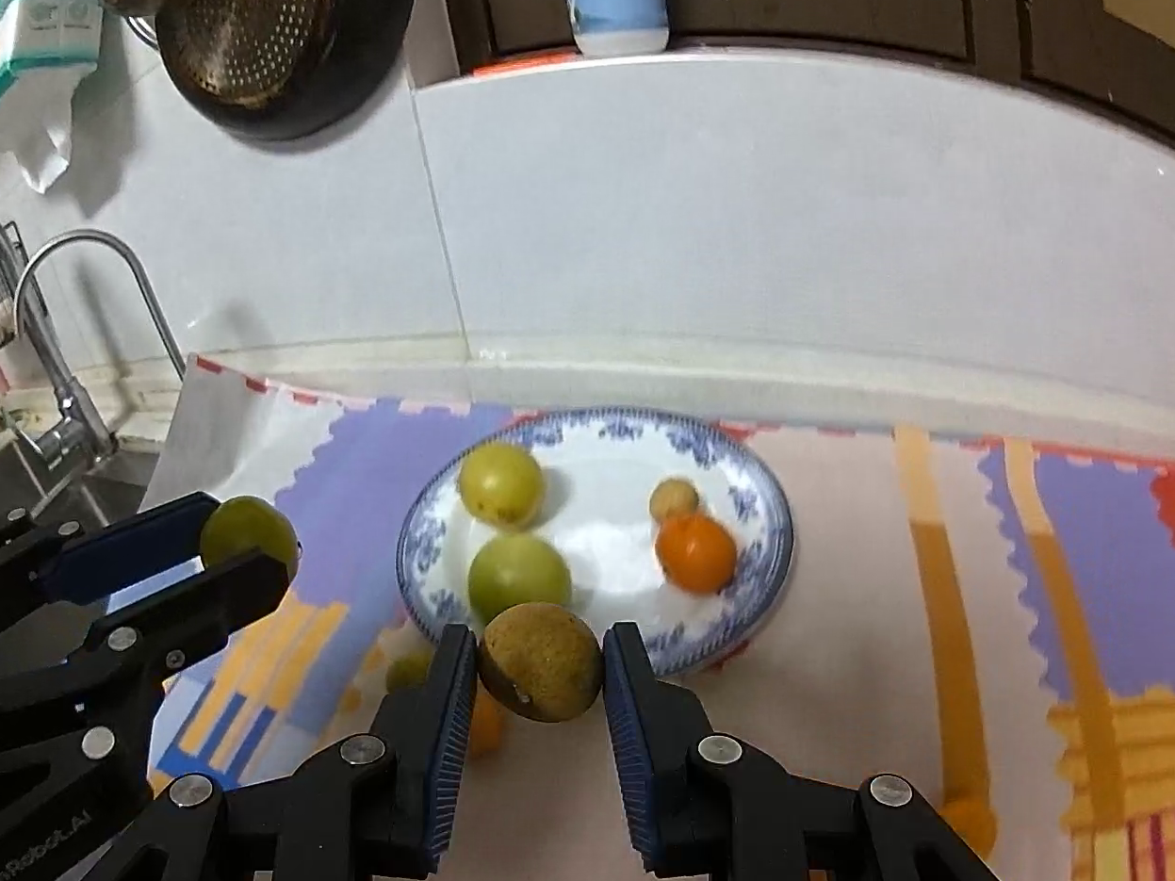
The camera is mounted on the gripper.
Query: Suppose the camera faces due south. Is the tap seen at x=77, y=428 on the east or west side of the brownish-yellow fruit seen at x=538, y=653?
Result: East.
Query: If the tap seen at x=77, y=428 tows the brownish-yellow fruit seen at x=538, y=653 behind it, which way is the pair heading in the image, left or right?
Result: Left.
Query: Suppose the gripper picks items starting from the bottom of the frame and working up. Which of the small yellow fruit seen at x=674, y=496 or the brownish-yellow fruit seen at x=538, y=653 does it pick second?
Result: The small yellow fruit.
